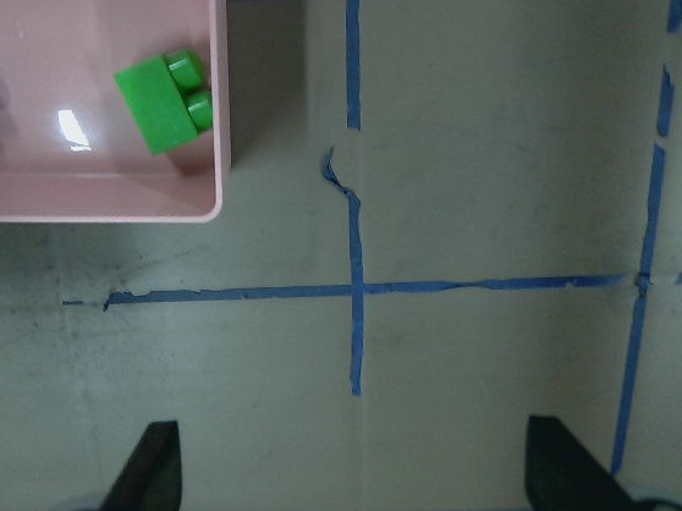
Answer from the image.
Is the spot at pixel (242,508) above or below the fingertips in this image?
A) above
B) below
B
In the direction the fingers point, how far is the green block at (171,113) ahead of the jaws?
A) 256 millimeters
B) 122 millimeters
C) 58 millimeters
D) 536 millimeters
A
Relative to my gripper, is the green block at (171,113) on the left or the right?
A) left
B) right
A
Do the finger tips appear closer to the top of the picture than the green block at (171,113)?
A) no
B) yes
A
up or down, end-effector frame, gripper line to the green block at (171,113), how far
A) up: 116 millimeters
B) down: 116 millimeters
A
